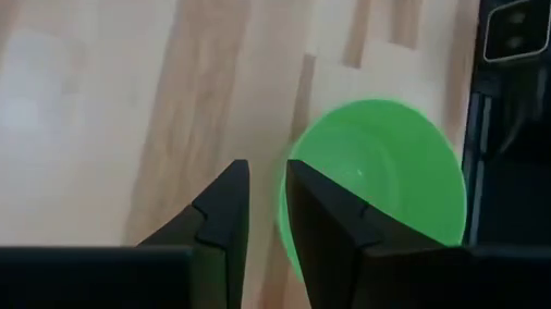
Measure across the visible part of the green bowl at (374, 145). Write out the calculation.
Physical span ≈ 9.9 cm
Edge pixels: (323, 117), (465, 198)
Span in the image = √((465 − 323)² + (198 − 117)²) = 163 px
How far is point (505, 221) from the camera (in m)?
0.282
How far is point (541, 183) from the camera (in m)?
0.293
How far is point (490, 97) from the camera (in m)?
0.285
